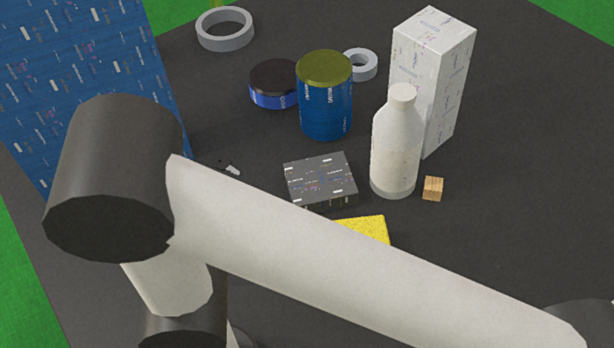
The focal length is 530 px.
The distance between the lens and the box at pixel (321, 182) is 67.3 centimetres.
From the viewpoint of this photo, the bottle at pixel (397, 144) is 60.0 centimetres away.
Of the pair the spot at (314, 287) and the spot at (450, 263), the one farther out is the spot at (450, 263).
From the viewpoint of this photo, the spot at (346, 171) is 68.2 centimetres away.
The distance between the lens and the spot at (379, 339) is 57.1 centimetres.
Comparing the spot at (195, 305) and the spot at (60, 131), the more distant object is the spot at (60, 131).
